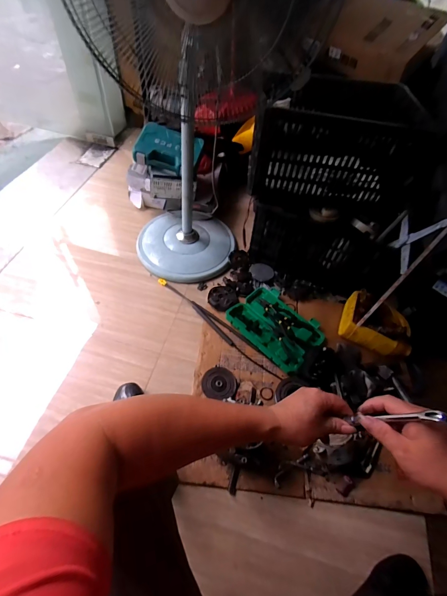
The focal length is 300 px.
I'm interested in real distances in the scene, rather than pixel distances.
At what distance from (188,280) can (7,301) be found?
0.654 metres

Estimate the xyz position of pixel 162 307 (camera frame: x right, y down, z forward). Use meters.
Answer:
(-0.221, 0.033, 1.084)

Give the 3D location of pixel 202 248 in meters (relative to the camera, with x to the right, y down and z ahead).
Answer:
(-0.084, -0.196, 1.191)

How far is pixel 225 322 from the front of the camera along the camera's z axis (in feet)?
3.352

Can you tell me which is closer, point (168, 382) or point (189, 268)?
point (168, 382)

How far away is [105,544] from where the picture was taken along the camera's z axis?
0.219 meters

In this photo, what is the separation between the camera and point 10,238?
1233 mm

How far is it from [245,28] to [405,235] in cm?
125.2

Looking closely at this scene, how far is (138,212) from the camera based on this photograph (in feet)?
4.557

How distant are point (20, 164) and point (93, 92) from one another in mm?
693

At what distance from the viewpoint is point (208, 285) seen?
1.150 meters

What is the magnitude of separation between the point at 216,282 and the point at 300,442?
815 millimetres

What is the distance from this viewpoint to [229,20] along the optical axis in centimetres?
124.3

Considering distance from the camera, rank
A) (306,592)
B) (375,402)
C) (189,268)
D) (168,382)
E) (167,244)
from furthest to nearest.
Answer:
(167,244) → (189,268) → (168,382) → (306,592) → (375,402)

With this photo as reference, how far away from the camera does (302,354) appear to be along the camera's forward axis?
0.966 metres

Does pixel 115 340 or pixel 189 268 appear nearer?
pixel 115 340

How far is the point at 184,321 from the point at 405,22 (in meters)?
1.649

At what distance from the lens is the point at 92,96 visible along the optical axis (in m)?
1.871

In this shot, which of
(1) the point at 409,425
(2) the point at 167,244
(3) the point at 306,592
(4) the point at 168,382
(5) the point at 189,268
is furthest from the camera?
(2) the point at 167,244

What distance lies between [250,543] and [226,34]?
179.6cm

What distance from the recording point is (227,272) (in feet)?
3.918

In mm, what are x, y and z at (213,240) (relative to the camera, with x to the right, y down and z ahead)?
(-42, -239, 1237)

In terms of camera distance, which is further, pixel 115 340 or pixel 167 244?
pixel 167 244
